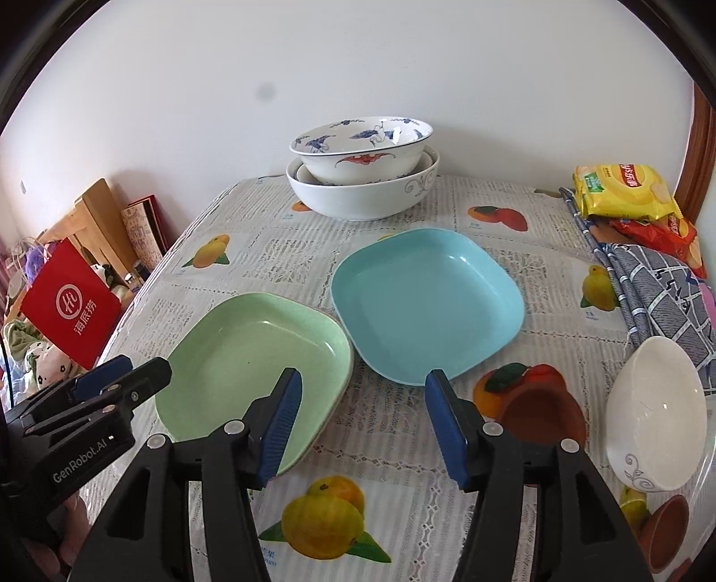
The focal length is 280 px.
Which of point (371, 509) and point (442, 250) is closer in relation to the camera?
point (371, 509)

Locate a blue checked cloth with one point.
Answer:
(658, 286)

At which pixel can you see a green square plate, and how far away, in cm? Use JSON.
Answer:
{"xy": [254, 358], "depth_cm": 21.5}

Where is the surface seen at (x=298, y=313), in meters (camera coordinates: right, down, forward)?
(-0.053, 0.007, 0.220)

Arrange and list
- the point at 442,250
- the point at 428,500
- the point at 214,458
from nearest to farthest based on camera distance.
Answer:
the point at 214,458 < the point at 428,500 < the point at 442,250

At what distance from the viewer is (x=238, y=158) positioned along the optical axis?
0.454 m

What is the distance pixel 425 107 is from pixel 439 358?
37.5 cm

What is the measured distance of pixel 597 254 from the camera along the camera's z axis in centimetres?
25.4

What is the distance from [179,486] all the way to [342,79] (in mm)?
491

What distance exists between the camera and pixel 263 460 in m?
0.063

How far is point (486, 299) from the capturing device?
0.227m

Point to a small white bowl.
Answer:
(653, 411)

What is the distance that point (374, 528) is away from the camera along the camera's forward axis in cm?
13.3

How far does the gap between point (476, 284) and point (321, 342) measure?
5.75 inches

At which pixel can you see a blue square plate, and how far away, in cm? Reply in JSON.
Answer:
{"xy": [425, 300], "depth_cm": 23.8}

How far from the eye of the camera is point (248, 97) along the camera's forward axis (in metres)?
0.360

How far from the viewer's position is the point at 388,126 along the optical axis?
34.7cm

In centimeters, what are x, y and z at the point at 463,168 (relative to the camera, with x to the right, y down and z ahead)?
(16.7, -22.9, 40.1)

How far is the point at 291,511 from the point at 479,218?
1.188 ft

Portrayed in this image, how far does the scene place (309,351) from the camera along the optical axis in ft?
0.701

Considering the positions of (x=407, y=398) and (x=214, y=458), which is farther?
(x=407, y=398)
